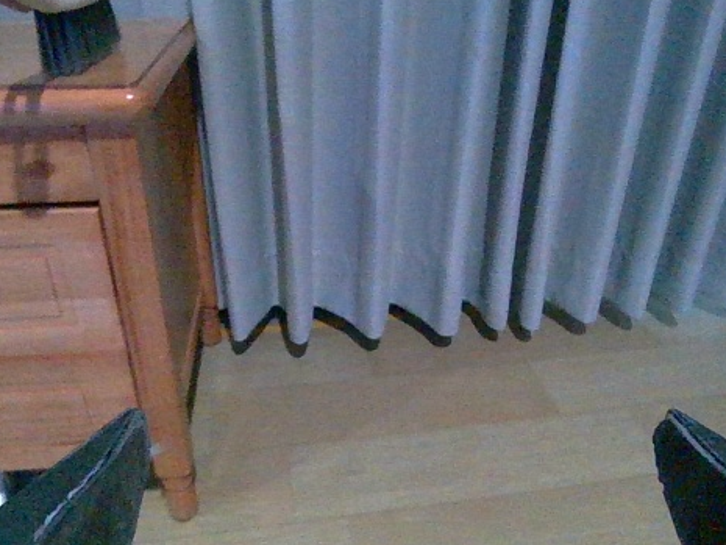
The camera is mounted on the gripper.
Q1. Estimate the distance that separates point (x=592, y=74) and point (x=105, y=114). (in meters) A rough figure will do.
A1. 0.69

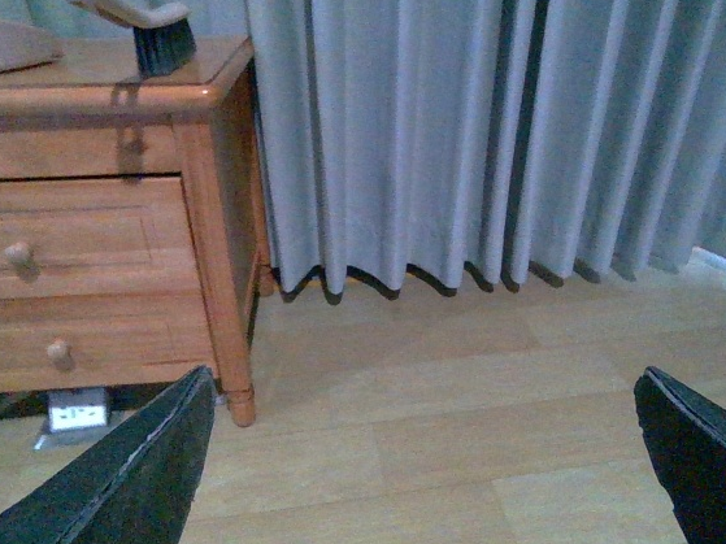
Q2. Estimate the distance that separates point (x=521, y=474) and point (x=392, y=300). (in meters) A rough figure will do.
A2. 0.47

